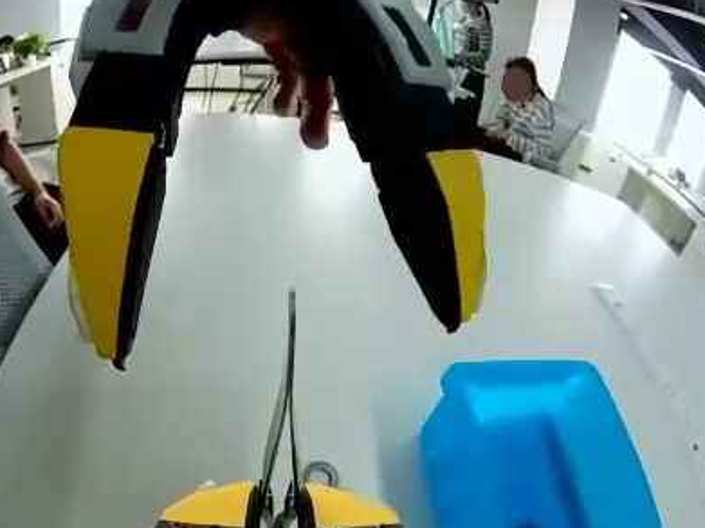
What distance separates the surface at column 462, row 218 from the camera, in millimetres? 101 mm.
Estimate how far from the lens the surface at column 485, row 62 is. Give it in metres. 1.781 m.
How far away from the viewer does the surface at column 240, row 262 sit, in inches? 11.6 in.
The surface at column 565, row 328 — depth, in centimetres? 32.4 cm.
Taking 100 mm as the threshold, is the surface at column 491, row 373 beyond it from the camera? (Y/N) Y.
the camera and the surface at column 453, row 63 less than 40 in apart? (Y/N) N.
